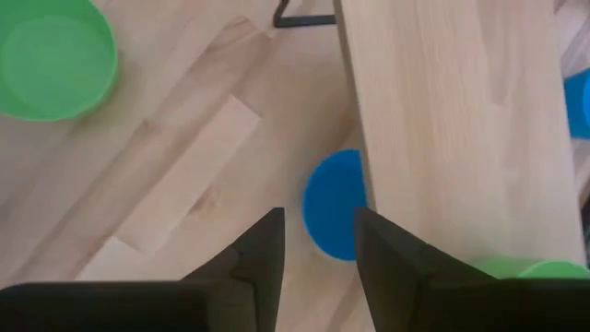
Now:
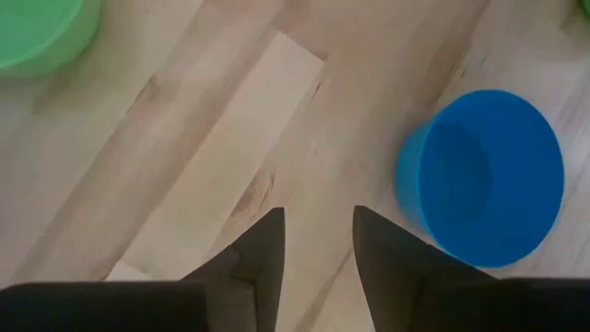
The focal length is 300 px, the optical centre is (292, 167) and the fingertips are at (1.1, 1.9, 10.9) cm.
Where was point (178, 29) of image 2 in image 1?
[166, 91]
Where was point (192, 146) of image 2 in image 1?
[167, 166]
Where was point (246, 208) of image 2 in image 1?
[200, 209]
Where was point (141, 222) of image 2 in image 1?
[128, 212]
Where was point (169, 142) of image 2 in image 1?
[152, 163]
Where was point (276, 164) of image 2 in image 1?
[220, 183]
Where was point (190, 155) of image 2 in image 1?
[165, 172]
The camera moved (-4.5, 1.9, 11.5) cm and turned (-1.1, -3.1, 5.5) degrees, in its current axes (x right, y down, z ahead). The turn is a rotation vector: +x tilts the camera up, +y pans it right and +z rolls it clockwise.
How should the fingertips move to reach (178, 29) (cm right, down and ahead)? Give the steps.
Same point in image 1: (166, 91)
Lens distortion: small
Without the rotation = (166, 91) rotated by (1.1, 3.1, -5.5) degrees = (177, 98)
Parallax in y = 98 − 29 = 69 px
Pixels from centre = 98 − 167 = -69 px
Depth = (focal length × move down − pixels from centre × move ahead) / parallax = (300 × 1.9 − (-69) × 11.5) / 69 = (570 − (-793.5)) / 69 = 1363.5 / 69 = 19.8 cm
Right of the camera = (x − centre x) × depth / focal length = (178 − 292) × 19.8 / 300 = -7.5 cm
Down from the camera = (y − centre y) × depth / focal length = (29 − 167) × 19.8 / 300 = -9.1 cm
From the fingertips = (right, down, depth) − fingertips = (-7.5, -9.1, 19.8) − (1.1, 1.9, 10.9) = (-8.6, -11.0, 8.9) cm
Is that point where the fingertips would close? no
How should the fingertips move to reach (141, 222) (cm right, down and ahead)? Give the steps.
Same point in image 1: (128, 212)
Lens distortion: small
Without the rotation = (128, 212) rotated by (1.1, 3.1, -5.5) degrees = (154, 219)
Parallax in x = 154 − 141 = 13 px
Pixels from centre = 154 − 292 = -138 px
Depth = (focal length × move right − pixels from centre × move ahead) / parallax = (300 × (-4.5) − (-138) × 11.5) / 13 = (-1350 − (-1587)) / 13 = 237 / 13 = 18.2 cm
Right of the camera = (x − centre x) × depth / focal length = (141 − 292) × 18.2 / 300 = -9.2 cm
Down from the camera = (y − centre y) × depth / focal length = (222 − 167) × 18.2 / 300 = 3.3 cm
From the fingertips = (right, down, depth) − fingertips = (-9.2, 3.3, 18.2) − (1.1, 1.9, 10.9) = (-10.3, 1.4, 7.3) cm
Is that point where the fingertips would close? no
